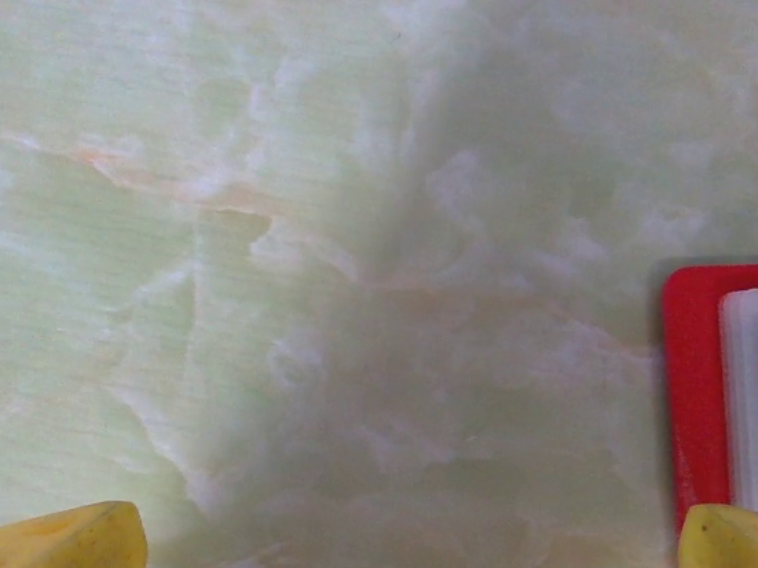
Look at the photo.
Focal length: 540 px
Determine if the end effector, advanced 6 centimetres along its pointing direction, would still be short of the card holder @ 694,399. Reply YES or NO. NO.
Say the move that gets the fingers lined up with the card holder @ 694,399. Right: 6.0 centimetres, up: 0.4 centimetres.
